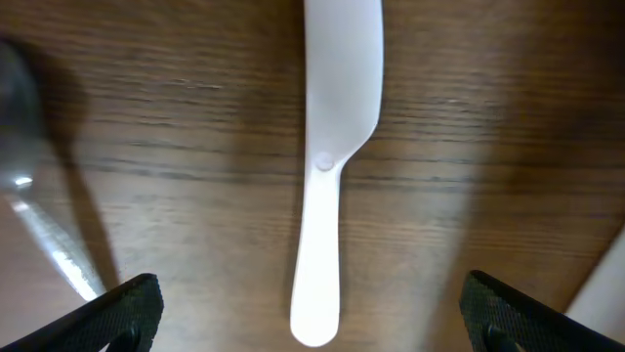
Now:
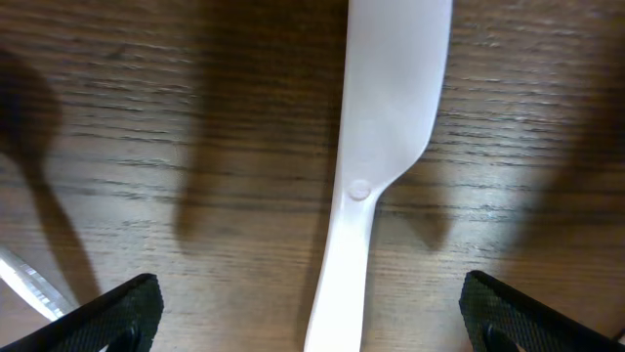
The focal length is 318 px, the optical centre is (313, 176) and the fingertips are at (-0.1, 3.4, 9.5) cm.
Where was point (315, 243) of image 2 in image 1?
[293, 212]
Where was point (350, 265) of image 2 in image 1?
[324, 233]
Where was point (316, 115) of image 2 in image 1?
[288, 102]
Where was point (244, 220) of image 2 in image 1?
[234, 192]
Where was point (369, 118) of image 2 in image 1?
[328, 103]
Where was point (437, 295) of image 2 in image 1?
[404, 263]
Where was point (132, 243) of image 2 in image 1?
[141, 215]
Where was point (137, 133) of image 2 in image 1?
[146, 119]
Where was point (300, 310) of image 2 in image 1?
[285, 276]
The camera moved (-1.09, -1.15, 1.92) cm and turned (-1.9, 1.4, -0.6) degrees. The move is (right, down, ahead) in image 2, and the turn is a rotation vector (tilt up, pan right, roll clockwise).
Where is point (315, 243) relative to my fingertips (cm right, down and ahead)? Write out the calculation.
Same point in image 1: (293, 212)
Lens distortion: small
With the camera's turn undone = (293, 212) rotated by (1.9, -1.4, 0.6) degrees = (285, 201)
Shift in y = 201 - 243 = -42 px
Pixels from centre = 201 - 176 = 25 px
Depth = (focal length × move down - pixels from centre × move ahead) / shift = (318 × (-1.15) - 25 × 1.92) / (-42) = (-365.7 - 48) / (-42) = -413.7 / (-42) = 9.8 cm
Right of the camera = (x - centre x) × depth / focal length = (315 - 313) × 9.8 / 318 = 0.1 cm
Down from the camera = (y - centre y) × depth / focal length = (243 - 176) × 9.8 / 318 = 2.1 cm
From the fingertips = (right, down, depth) - fingertips = (0.1, 2.1, 9.8) - (-0.1, 3.4, 9.5) = (0.2, -1.3, 0.3) cm
Between the fingers? maybe
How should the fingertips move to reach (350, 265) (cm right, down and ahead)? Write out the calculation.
Same point in image 1: (324, 233)
Lens distortion: small
With the camera's turn undone = (324, 233) rotated by (1.9, -1.4, 0.6) degrees = (316, 222)
Shift in y = 222 - 265 = -43 px
Pixels from centre = 222 - 176 = 46 px
Depth = (focal length × move down - pixels from centre × move ahead) / shift = (318 × (-1.15) - 46 × 1.92) / (-43) = (-365.7 - 88.32) / (-43) = -454.02 / (-43) = 10.6 cm
Right of the camera = (x - centre x) × depth / focal length = (350 - 313) × 10.6 / 318 = 1.2 cm
Down from the camera = (y - centre y) × depth / focal length = (265 - 176) × 10.6 / 318 = 3.0 cm
From the fingertips = (right, down, depth) - fingertips = (1.2, 3.0, 10.6) - (-0.1, 3.4, 9.5) = (1.3, -0.4, 1.1) cm
Between the fingers? maybe
